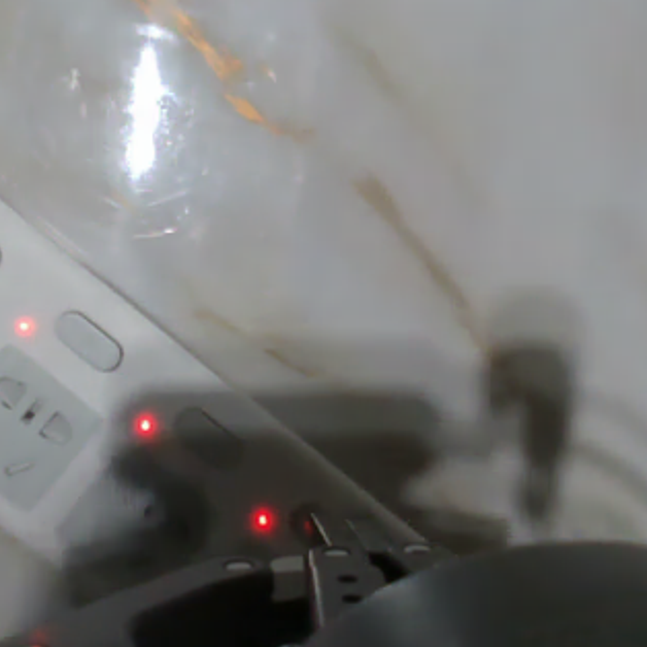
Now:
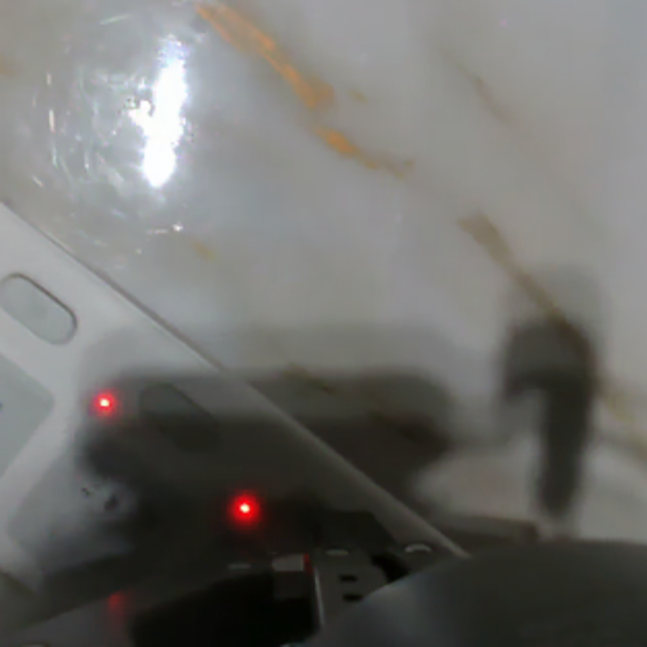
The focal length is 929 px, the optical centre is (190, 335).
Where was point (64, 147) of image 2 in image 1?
[3, 107]
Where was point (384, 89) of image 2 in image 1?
[288, 65]
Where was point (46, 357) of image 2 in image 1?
out of view
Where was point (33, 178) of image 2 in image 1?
out of view
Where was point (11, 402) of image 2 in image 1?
out of view
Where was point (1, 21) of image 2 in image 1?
out of view
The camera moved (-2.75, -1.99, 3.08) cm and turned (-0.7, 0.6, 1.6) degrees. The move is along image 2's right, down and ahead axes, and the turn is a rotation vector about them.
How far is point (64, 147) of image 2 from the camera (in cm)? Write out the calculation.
Match in image 1: (3, 107)
Lens distortion: small
With the camera's turn undone = (3, 107) rotated by (0.7, -0.6, -1.6) degrees = (-14, 100)
Disparity in x = -14 − 64 = -78 px
Pixels from centre = -14 − 190 = -204 px
Depth = (focal length × move right − pixels from centre × move ahead) ÷ disparity = (929 × (-2.75) − (-204) × 3.08) ÷ (-78) = (-2554.75 − (-628.32)) ÷ (-78) = -1926.43 ÷ (-78) = 24.7 cm
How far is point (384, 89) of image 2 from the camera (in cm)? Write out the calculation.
Match in image 1: (288, 65)
Lens distortion: small
With the camera's turn undone = (288, 65) rotated by (0.7, -0.6, -1.6) degrees = (271, 50)
Disparity in x = 271 − 384 = -113 px
Pixels from centre = 271 − 190 = 81 px
Depth = (focal length × move right − pixels from centre × move ahead) ÷ disparity = (929 × (-2.75) − 81 × 3.08) ÷ (-113) = (-2554.75 − 249.48) ÷ (-113) = -2804.23 ÷ (-113) = 24.8 cm
